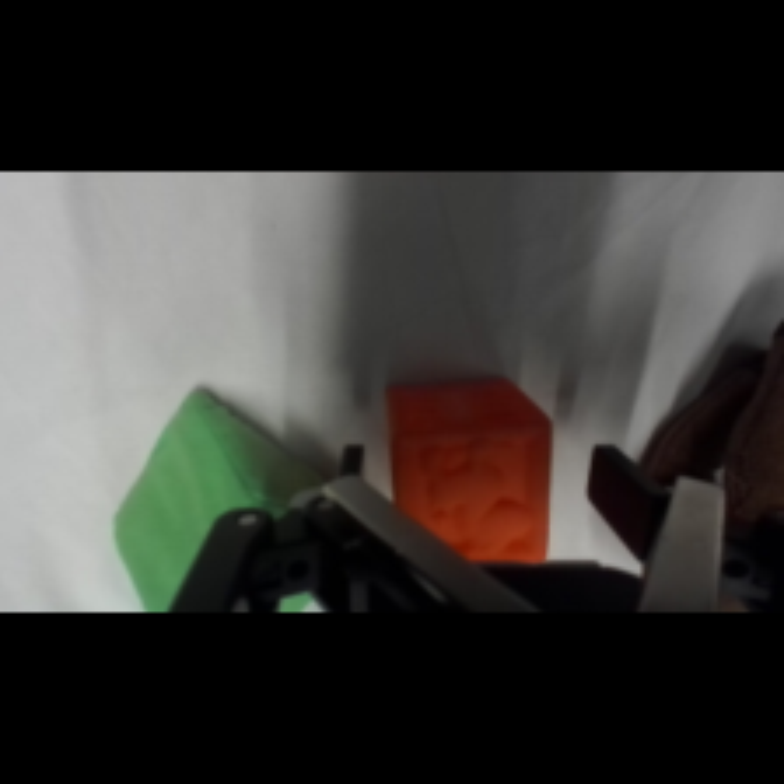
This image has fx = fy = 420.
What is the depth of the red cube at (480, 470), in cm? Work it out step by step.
Actual size ≈ 5.4 cm
Opposite edges: (393, 470), (547, 470)
Size in the image = 547 - 393 = 154 px
Depth = focal length · actual size / size in the image = 420 · 5.4 / 154 = 14.7 cm
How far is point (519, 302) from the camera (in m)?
0.181
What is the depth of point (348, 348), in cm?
18.3
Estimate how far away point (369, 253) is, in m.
0.173
